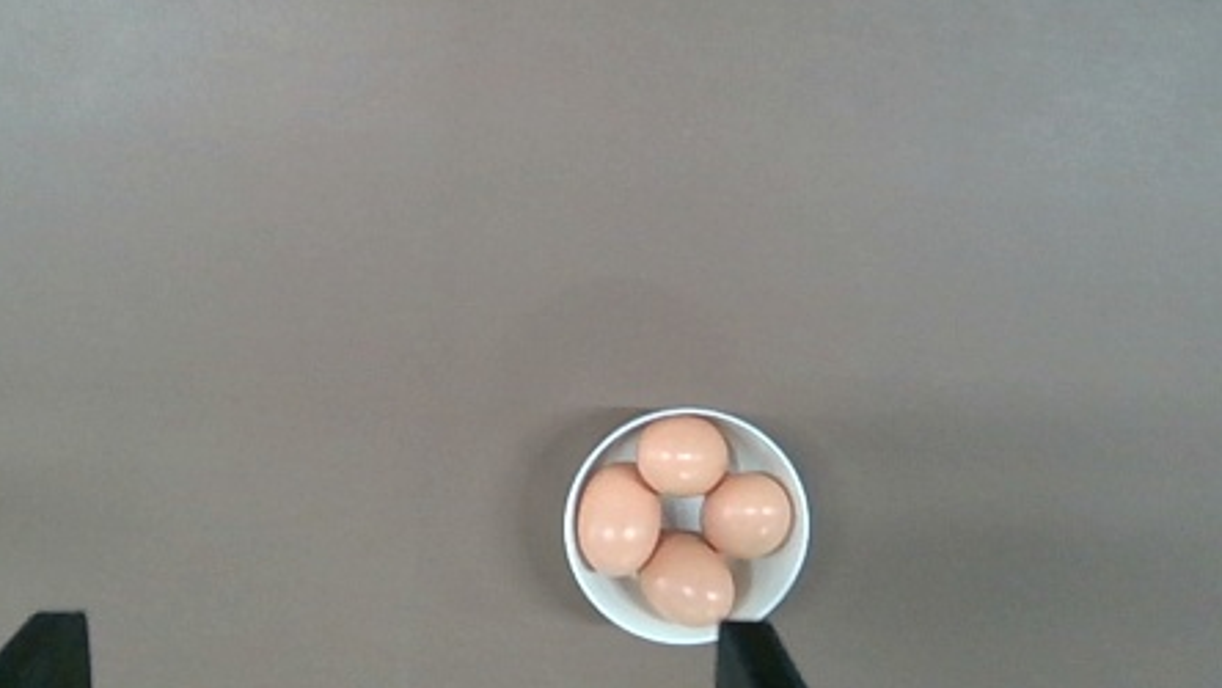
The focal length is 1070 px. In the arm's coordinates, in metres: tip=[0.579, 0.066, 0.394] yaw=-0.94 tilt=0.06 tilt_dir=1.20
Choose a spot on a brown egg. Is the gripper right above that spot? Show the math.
Brown egg: at (620, 510)
Spot straight below the gripper: (482, 322)
Offset right in the image ≈ 0.068 m
Offset up in the image ≈ -0.087 m
Image right, in the arm's axes = (cos(yaw), sin(yaw)) = (cos(-0.94), sin(-0.94)) = (0.590, -0.808)
Image up, in the arm's axes = (-sin(yaw), cos(yaw)) = (0.808, 0.590)
Move = offset right × image right + offset up × image up = 0.068 × (0.590, -0.808) + (-0.087) × (0.808, 0.590) = (-0.030, -0.106) m
New position = tip + move = (0.579, 0.066) + (-0.030, -0.106) = (0.549, -0.040) m
Distance to move = √((-0.030)² + (-0.106)²) = 0.110 m
Lined up (within 0.02 m)? 0.110 ≥ 0.02, so no
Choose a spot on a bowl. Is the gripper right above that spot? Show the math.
Bowl: at (766, 579)
Spot straight below the gripper: (482, 322)
Offset right in the image ≈ 0.141 m
Offset up in the image ≈ -0.127 m
Image right, in the arm's axes = (cos(yaw), sin(yaw)) = (cos(-0.94), sin(-0.94)) = (0.590, -0.808)
Image up, in the arm's axes = (-sin(yaw), cos(yaw)) = (0.808, 0.590)
Move = offset right × image right + offset up × image up = 0.141 × (0.590, -0.808) + (-0.127) × (0.808, 0.590) = (-0.019, -0.189) m
New position = tip + move = (0.579, 0.066) + (-0.019, -0.189) = (0.560, -0.123) m
Distance to move = √((-0.019)² + (-0.189)²) = 0.190 m
Lined up (within 0.02 m)? 0.190 ≥ 0.02, so no
